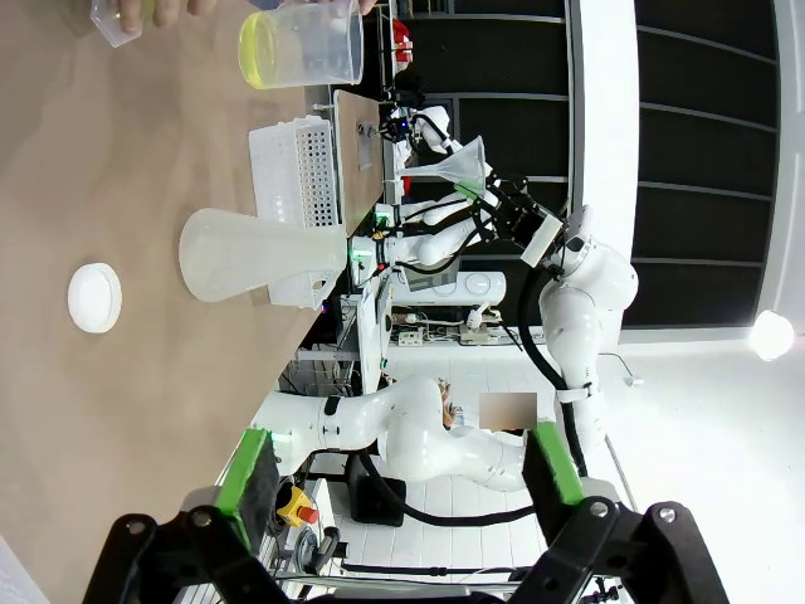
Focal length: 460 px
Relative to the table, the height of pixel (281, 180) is 5 cm.
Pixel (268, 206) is 2 cm above the table.
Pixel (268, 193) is 2 cm above the table.
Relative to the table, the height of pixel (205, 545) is 21 cm.
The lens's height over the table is 26 cm.
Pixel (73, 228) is 0 cm above the table.
